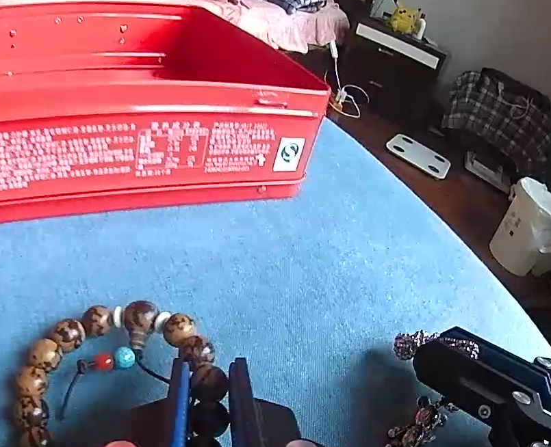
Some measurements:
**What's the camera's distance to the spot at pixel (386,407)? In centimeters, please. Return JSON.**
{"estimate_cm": 15.1}

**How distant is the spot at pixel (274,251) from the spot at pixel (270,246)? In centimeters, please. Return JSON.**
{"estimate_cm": 0.4}

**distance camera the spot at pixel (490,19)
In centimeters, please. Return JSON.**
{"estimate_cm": 193.7}

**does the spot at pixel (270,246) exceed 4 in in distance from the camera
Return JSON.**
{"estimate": true}

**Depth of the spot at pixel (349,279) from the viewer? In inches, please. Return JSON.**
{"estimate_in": 8.1}

